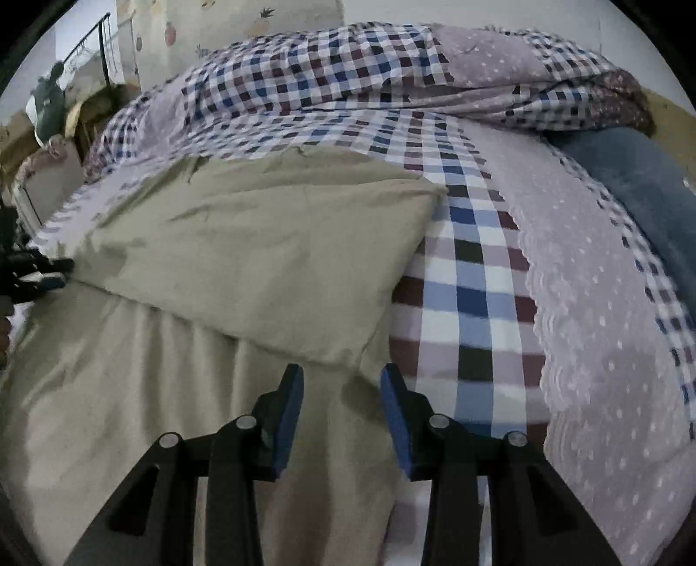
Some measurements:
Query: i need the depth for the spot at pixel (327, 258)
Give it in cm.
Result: It's 18.2 cm away.
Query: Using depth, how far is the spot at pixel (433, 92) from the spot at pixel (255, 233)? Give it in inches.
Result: About 20.1 in apart.
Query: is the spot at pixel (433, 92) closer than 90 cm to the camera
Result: yes
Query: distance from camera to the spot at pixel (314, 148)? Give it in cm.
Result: 28.5 cm.
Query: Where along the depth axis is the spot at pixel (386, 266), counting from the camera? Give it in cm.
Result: Somewhere near 17.6 cm.
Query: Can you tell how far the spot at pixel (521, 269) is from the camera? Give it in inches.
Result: It's about 7.2 in away.
